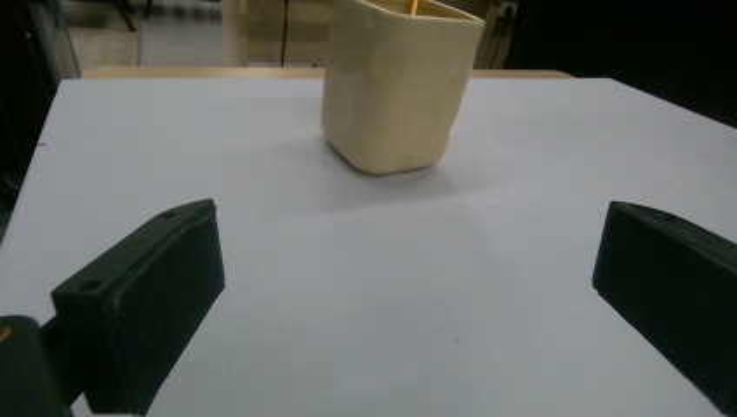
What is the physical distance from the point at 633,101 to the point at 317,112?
0.500 metres

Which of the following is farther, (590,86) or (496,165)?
(590,86)

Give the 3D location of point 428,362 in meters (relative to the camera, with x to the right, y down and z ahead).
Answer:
(0.026, 0.068, 0.166)

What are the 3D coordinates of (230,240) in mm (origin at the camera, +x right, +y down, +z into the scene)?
(-76, 18, 207)

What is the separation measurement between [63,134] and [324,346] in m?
0.252

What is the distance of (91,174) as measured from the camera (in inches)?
9.22

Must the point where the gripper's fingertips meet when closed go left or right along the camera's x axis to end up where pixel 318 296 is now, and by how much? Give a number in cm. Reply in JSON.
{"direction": "left", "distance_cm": 3.4}

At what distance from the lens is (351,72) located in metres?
0.247

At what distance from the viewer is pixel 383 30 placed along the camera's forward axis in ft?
0.711

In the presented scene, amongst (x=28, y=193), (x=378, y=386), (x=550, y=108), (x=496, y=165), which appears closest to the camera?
(x=378, y=386)

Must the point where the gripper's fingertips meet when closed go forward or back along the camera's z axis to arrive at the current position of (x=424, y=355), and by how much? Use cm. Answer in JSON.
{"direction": "forward", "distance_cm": 5.7}

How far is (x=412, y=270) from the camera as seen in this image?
211mm

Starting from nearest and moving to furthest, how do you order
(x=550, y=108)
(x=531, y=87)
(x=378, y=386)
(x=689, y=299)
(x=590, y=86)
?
(x=689, y=299) < (x=378, y=386) < (x=550, y=108) < (x=531, y=87) < (x=590, y=86)

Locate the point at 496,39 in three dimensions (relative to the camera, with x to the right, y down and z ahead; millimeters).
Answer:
(647, -860, 1902)

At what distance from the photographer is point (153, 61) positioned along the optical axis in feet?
7.554

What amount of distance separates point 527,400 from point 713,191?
1.135ft

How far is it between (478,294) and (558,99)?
0.426m

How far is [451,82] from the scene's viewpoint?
0.251 meters

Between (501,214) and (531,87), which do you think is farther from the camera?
(531,87)

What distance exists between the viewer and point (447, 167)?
1.029ft

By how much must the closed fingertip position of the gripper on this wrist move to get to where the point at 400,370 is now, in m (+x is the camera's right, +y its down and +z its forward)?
(0.004, 0.067, 0.049)

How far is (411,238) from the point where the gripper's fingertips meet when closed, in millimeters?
124

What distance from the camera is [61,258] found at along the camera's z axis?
18.1cm

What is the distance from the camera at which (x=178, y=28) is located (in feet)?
9.587

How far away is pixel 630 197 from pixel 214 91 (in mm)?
393
